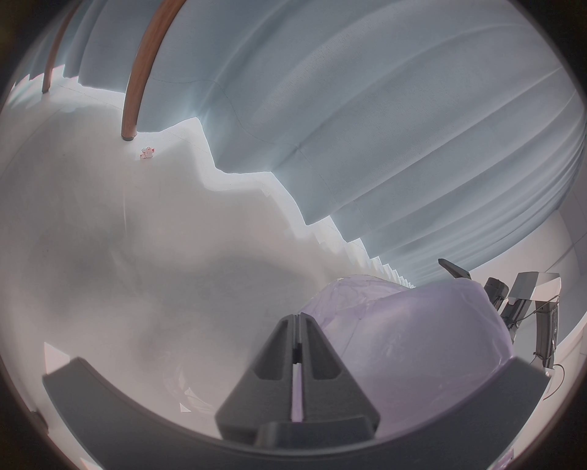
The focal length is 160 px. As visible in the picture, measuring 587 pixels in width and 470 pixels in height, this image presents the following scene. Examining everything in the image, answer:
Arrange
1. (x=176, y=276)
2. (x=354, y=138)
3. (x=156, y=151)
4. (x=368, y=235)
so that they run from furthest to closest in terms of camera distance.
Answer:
(x=368, y=235)
(x=354, y=138)
(x=156, y=151)
(x=176, y=276)

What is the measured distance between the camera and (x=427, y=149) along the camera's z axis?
0.630ft

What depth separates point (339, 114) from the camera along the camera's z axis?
0.809 ft

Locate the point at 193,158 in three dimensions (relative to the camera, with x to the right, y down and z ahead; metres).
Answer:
(-0.182, -0.142, 0.245)

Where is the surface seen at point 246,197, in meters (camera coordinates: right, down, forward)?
(-0.091, -0.074, 0.302)

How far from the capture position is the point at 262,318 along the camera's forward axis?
0.216m

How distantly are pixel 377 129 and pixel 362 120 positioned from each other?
3.3cm

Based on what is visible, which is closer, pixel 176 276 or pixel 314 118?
pixel 176 276

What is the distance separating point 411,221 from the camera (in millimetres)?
474

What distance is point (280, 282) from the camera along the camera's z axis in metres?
0.272

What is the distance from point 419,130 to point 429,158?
0.146 m

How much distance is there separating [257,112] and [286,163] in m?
0.163

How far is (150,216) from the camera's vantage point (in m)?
0.161

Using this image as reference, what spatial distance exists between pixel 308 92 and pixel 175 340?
1.135 ft

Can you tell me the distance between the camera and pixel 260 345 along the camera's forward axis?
0.192 meters

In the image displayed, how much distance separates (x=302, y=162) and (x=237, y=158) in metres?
0.141

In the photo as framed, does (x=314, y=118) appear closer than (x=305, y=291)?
Yes

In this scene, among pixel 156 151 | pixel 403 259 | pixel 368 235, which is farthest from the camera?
pixel 403 259

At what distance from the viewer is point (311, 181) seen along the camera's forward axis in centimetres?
32.6

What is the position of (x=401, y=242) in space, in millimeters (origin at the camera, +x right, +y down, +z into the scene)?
(396, 26, 510)

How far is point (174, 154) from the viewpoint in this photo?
217mm

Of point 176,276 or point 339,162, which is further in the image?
point 339,162

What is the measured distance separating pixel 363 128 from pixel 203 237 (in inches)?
12.67
